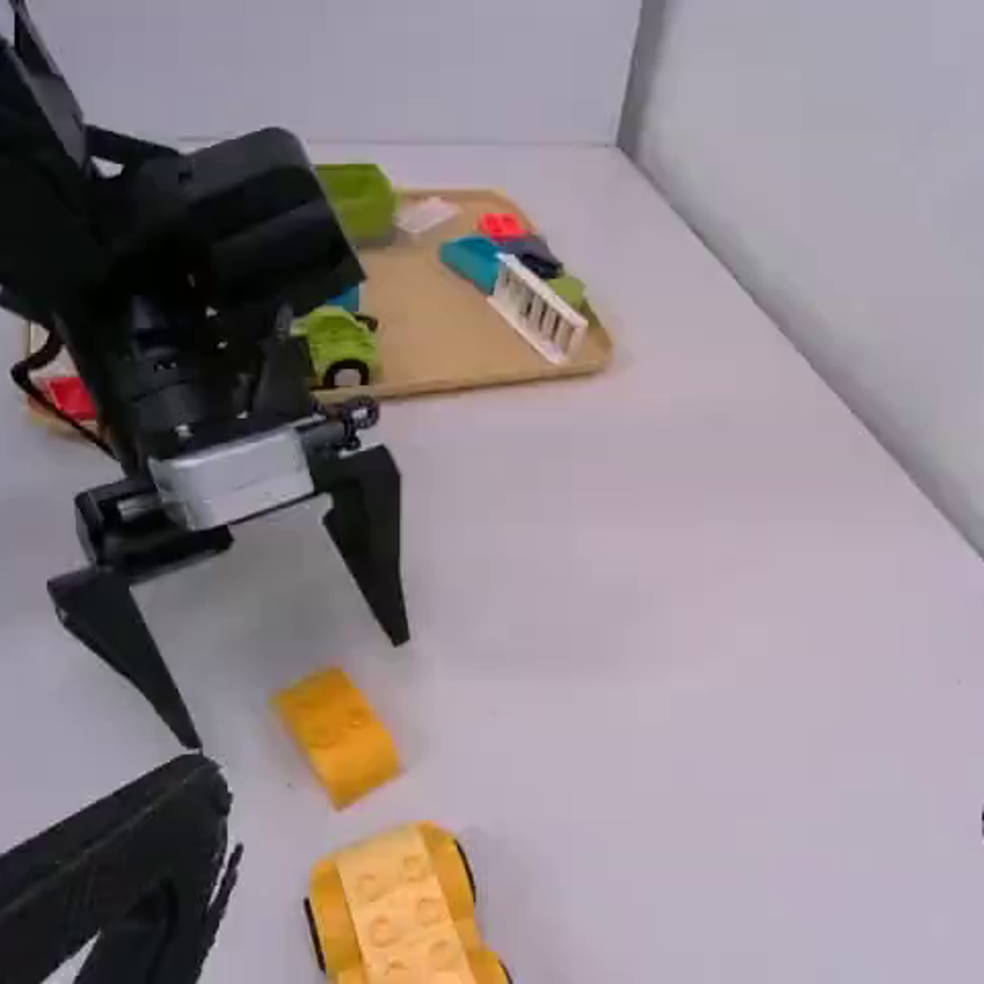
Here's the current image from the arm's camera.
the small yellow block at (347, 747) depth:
33.9 cm
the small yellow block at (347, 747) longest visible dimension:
5.7 cm
